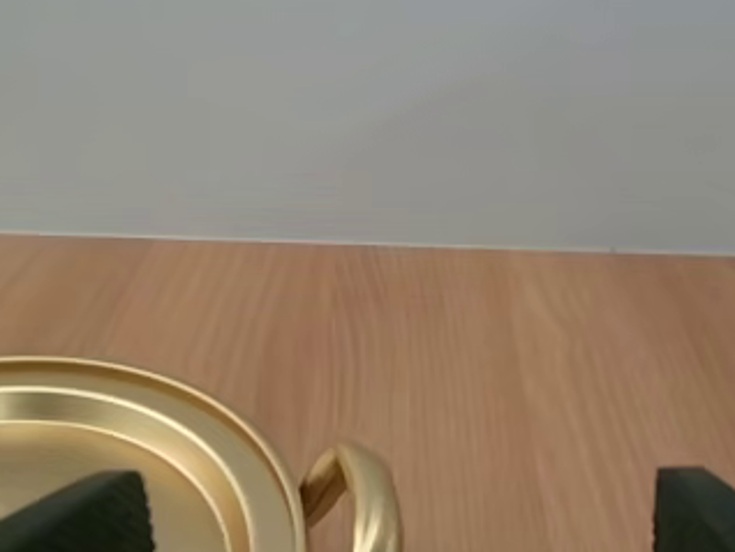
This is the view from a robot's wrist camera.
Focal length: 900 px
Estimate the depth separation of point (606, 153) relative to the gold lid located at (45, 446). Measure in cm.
22.3 cm
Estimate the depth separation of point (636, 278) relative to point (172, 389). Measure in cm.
22.7 cm
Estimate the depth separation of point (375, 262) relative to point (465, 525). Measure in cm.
17.1 cm
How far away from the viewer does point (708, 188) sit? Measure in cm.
47.5 cm
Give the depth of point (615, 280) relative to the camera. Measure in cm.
46.9 cm
